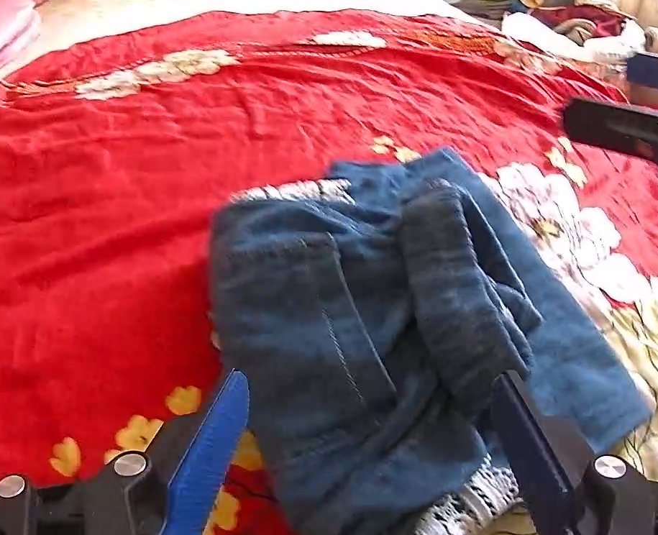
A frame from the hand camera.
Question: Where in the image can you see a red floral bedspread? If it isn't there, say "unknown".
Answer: x=87, y=225

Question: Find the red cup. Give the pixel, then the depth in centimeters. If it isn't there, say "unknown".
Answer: unknown

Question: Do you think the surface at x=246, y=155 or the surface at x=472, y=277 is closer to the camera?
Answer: The surface at x=472, y=277.

